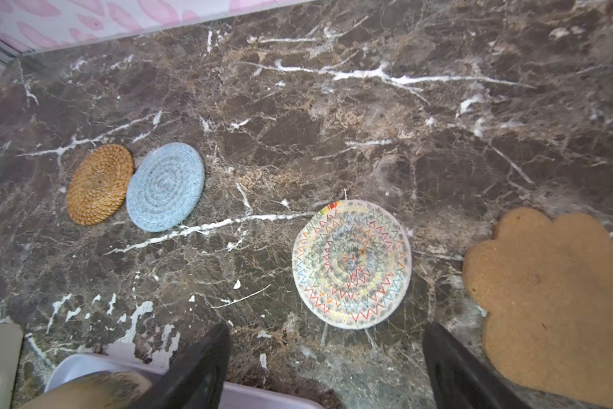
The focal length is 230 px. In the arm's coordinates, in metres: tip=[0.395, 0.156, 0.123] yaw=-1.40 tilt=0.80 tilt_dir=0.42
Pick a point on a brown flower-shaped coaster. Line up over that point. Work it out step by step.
Brown flower-shaped coaster: pixel (566, 297)
Going straight down, the gripper lands at: (353, 307)
Error right in the image ≈ 0.155 m
Error up in the image ≈ 0.009 m
Image right, in the arm's axes = (cos(yaw), sin(yaw)) = (cos(-1.40), sin(-1.40)) = (0.170, -0.985)
Image up, in the arm's axes = (-sin(yaw), cos(yaw)) = (0.985, 0.170)
Move = error right * image right + error up * image up = 0.155 * (0.170, -0.985) + 0.009 * (0.985, 0.170) = (0.035, -0.151) m
New position = tip + move = (0.395, 0.156) + (0.035, -0.151) = (0.430, 0.005) m
Length of the move = sqrt(0.035^2 + (-0.151)^2) = 0.155 m
Lined up before moving (within 0.02 m)? 0.155 >= 0.02, so no
